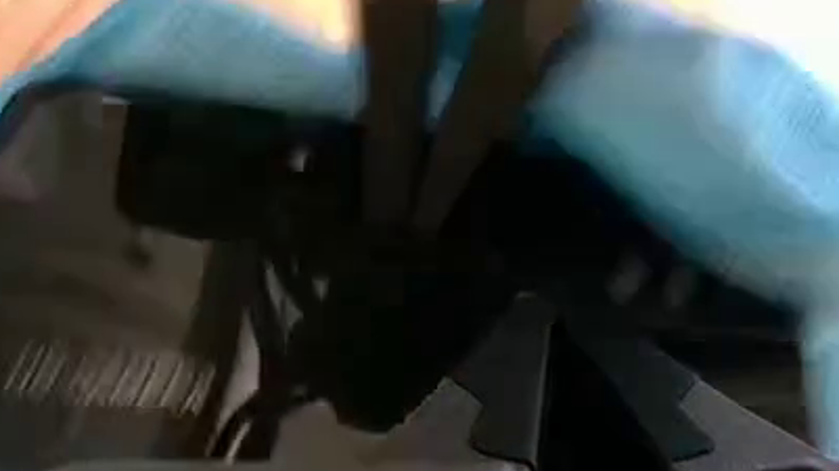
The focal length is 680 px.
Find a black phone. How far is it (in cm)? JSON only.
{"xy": [51, 342], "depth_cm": 10.3}
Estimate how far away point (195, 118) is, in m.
0.124
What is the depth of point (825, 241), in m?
0.119
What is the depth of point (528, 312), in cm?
9.5
